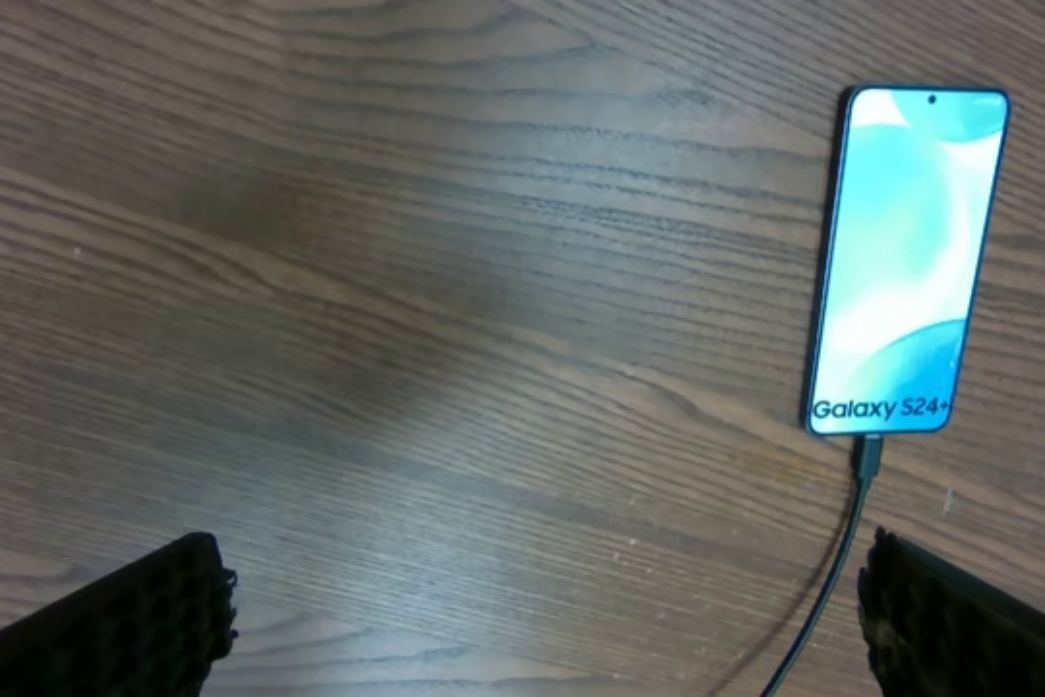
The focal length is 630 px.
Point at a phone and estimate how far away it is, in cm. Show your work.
Position in the image: (922, 142)
Endpoints: (875, 433), (930, 87)
Span in pixels = sqrt((930 - 875)**2 + (433 - 87)**2) = 350 px
Real span ~ 15.7 cm
Distance = focal length * real span / span in pixels = 630 * 15.7 / 350 = 28.3 cm
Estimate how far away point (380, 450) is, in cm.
28.3
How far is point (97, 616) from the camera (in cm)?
6.9
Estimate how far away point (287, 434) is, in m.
0.28
